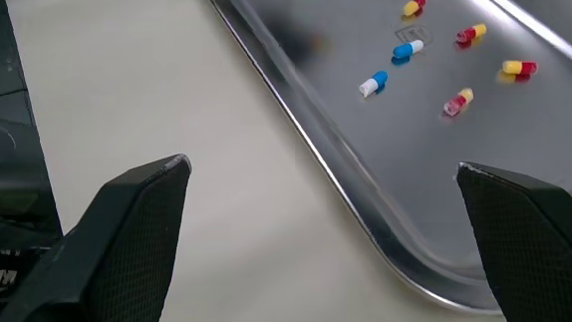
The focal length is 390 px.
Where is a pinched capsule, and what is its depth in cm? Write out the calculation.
Pixel: (461, 100)
Edges: (446, 114), (470, 90)
Apparent span = sqrt((470 - 446)**2 + (114 - 90)**2) = 34 px
Real span ~ 2.0 cm
Distance from the camera = focal length * real span / apparent span = 390 * 2.0 / 34 = 22.9 cm
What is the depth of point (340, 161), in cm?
18.1
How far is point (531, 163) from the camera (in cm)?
20.0
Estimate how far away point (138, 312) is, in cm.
6.8
